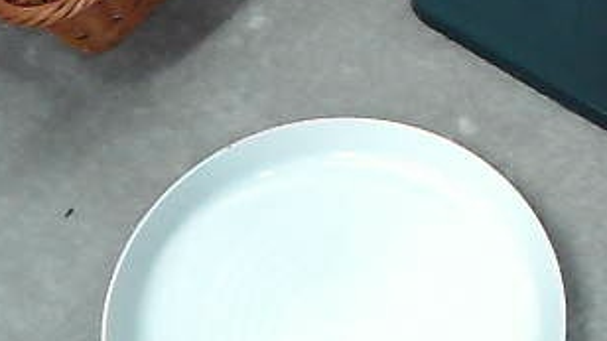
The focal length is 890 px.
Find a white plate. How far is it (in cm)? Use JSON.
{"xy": [336, 306], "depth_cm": 36.9}
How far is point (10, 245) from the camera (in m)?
0.417
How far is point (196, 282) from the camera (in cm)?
38.4
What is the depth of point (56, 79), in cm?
45.7
